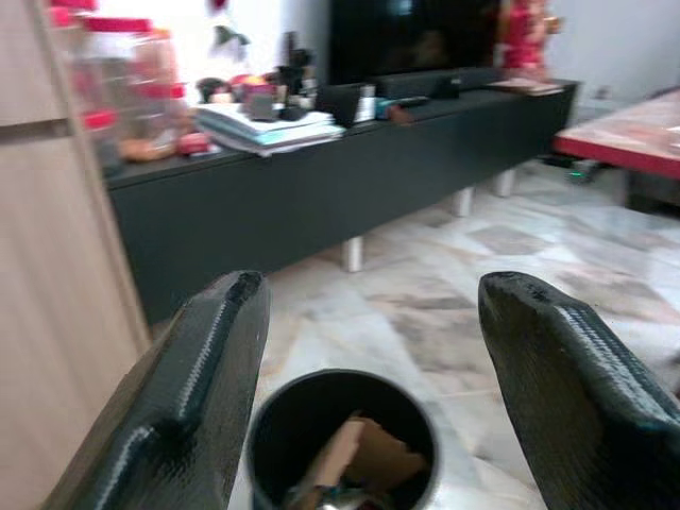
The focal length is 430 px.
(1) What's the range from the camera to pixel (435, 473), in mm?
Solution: Approx. 615 mm.
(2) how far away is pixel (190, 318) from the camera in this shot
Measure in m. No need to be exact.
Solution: Approx. 0.07 m.
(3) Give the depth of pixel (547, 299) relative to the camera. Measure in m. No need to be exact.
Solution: Approx. 0.08 m.
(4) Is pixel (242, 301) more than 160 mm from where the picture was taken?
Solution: No.
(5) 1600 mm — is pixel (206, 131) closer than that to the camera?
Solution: Yes.
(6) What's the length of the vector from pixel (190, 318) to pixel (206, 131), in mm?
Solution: Approx. 1084 mm.
